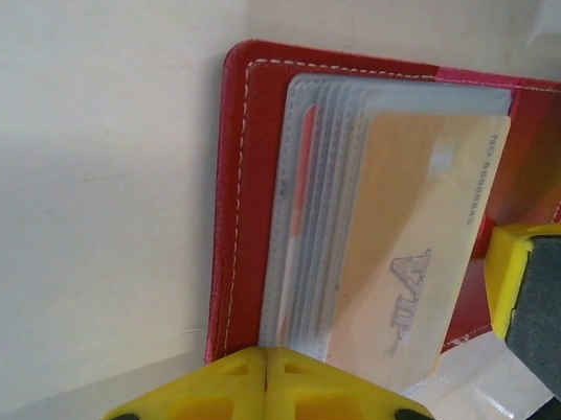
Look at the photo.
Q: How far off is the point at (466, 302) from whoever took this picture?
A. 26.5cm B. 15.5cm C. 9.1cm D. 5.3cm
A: B.
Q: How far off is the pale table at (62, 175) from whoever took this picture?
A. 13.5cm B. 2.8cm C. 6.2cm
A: C.
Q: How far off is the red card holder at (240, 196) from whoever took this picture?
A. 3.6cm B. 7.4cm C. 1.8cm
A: B.
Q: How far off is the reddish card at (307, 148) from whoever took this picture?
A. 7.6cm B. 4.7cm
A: A.
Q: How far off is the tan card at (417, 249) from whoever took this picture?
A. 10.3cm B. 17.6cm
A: A.
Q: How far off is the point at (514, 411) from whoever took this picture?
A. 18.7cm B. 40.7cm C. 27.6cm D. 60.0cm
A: C.
